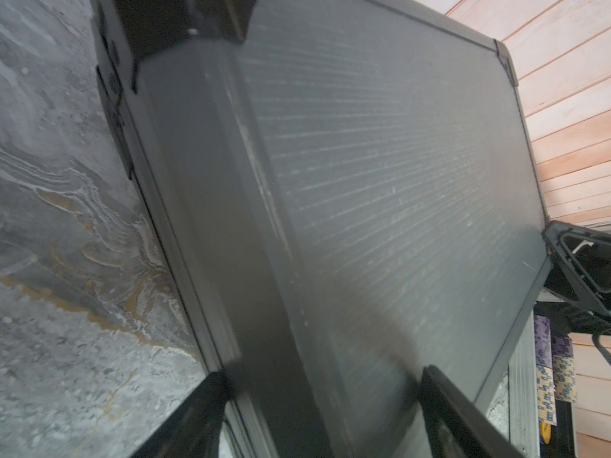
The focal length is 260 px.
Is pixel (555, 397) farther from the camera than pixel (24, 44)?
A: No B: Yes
B
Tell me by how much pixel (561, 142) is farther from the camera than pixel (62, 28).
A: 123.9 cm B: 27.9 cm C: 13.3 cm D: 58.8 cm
B
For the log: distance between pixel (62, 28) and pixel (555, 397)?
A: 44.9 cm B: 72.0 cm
B
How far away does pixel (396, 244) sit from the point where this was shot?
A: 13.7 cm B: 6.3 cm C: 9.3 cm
C
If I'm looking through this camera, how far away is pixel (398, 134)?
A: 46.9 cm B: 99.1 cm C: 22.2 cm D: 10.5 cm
D
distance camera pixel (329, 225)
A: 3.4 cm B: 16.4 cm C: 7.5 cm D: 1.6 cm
C
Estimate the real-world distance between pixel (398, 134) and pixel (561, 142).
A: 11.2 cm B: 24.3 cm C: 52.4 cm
C
